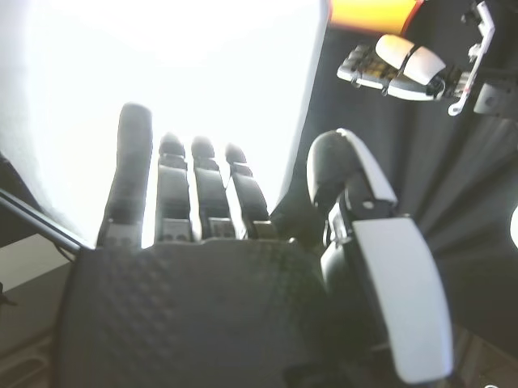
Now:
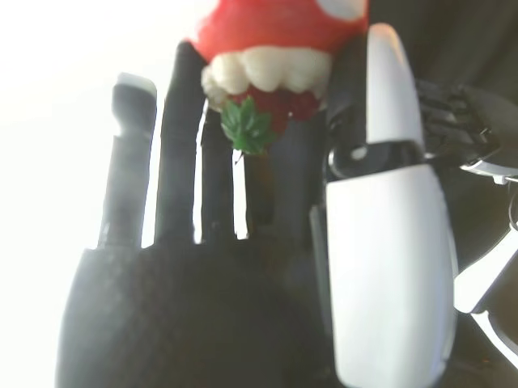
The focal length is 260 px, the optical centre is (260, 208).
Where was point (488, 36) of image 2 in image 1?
out of view
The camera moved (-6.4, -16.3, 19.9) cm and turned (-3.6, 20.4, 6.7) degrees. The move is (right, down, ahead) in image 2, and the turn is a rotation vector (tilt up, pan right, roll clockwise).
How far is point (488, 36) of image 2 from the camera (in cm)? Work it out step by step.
Same point in image 1: out of view, so can't triangulate
Estimated depth ≈ 51.3 cm
